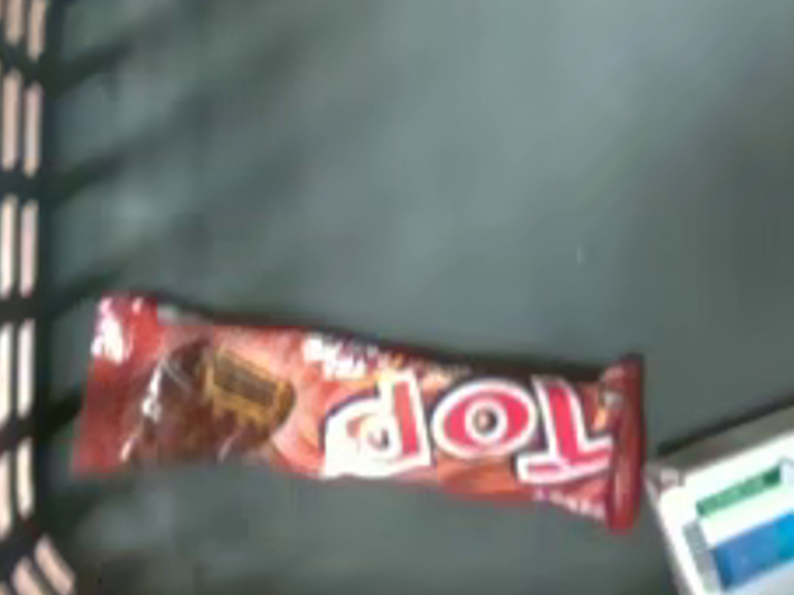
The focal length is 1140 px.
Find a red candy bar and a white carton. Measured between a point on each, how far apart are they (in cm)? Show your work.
Red candy bar: at (320, 404), depth ~ 34.9 cm
White carton: at (788, 502), depth ~ 34.3 cm
Offset across the image ~ 14.5 cm
Depth offset = 34.9 - 34.3 = 0.6 cm
Total distance = sqrt(offset across the image**2 + depth offset**2) = sqrt(14.5**2 + 0.6**2) = 14.5 cm
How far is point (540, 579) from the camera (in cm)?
36.2
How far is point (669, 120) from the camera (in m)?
0.39
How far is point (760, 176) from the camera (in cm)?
39.0
